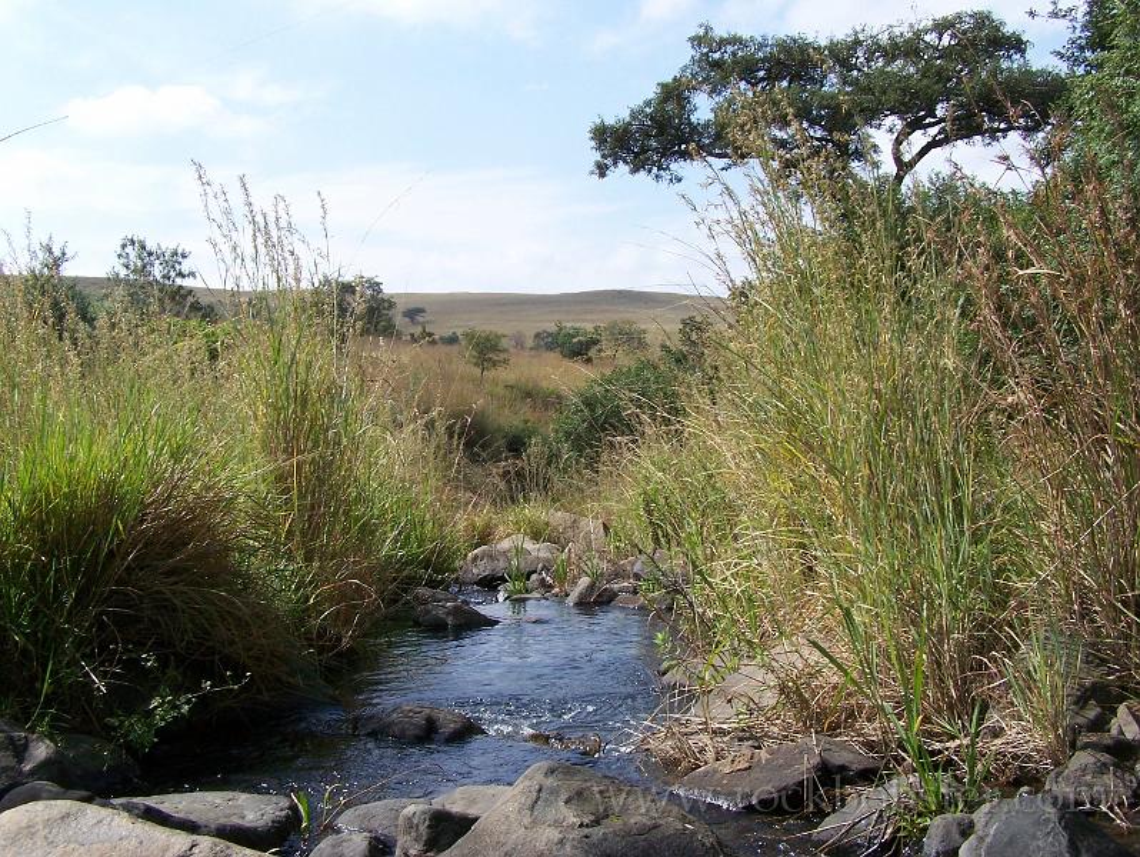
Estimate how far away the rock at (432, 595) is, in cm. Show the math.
Edges: (410, 598), (457, 595)
Real size ≈ 34.2 cm
Size in pixels = sqrt((457 - 410)^2 + (598 - 595)^2) = 47 px
Focal length ≈ 1140 px
Distance from the camera = focal length * real size / size in pixels = 1140 * 34.2 / 47 = 829.5 cm
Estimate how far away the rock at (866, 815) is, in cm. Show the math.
Edges: (828, 851), (914, 775)
Real size ≈ 36.4 cm
Size in pixels = sqrt((914 - 828)^2 + (851 - 775)^2) = 115 px
Distance from the camera = focal length * real size / size in pixels = 1140 * 36.4 / 115 = 360.8 cm
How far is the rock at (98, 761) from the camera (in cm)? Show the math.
Edges: (60, 755), (140, 779)
Real size ≈ 31.4 cm
Size in pixels = sqrt((140 - 60)^2 + (779 - 755)^2) = 84 px
Distance from the camera = focal length * real size / size in pixels = 1140 * 31.4 / 84 = 426.1 cm
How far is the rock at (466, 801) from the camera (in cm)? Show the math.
Edges: (430, 801), (500, 799)
Real size ≈ 24.6 cm
Size in pixels = sqrt((500 - 430)^2 + (801 - 799)^2) = 70 px
Distance from the camera = focal length * real size / size in pixels = 1140 * 24.6 / 70 = 400.6 cm
